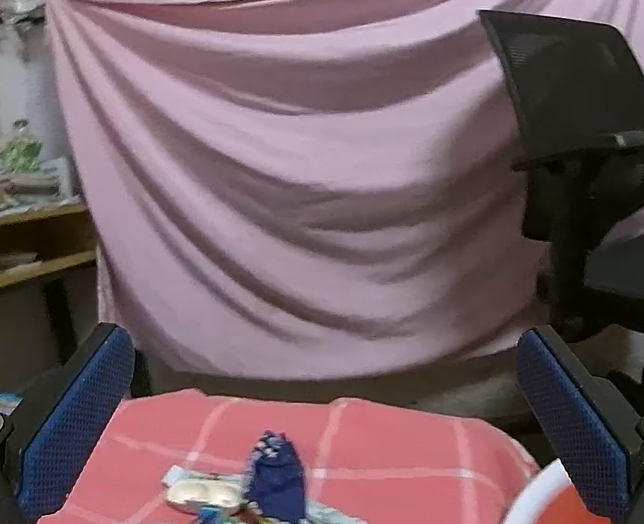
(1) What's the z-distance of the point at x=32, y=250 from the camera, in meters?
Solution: approx. 1.057 meters
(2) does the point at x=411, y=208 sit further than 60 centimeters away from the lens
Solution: yes
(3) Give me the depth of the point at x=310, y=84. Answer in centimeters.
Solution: approx. 100.9 centimeters
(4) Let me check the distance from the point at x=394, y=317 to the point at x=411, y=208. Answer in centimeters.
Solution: approx. 25.4 centimeters
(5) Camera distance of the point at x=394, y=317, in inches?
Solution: approx. 41.3 inches
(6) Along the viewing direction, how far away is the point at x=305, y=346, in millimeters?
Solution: approx. 1091 millimeters
